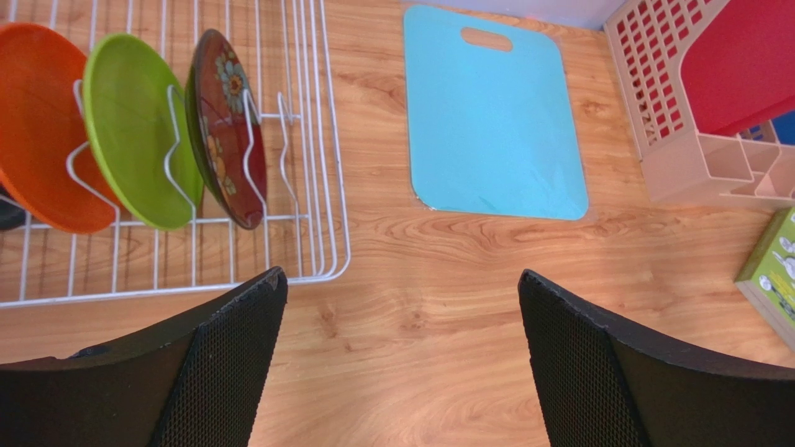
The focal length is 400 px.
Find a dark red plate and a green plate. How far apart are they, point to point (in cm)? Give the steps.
Dark red plate: at (229, 126), depth ~ 31.5 cm
Green plate: at (136, 131), depth ~ 29.2 cm
Offset across the image ~ 5.9 cm
Depth offset = 31.5 - 29.2 = 2.3 cm
Distance = sqrt(offset across the image**2 + depth offset**2) = sqrt(5.9**2 + 2.3**2) = 6.3 cm
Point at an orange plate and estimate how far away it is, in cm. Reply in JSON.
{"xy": [42, 121], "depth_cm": 27.0}
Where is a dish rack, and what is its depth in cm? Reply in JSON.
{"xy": [313, 187], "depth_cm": 42.8}
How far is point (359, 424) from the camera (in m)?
0.37
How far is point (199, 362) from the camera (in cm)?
8.6
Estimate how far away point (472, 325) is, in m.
0.44
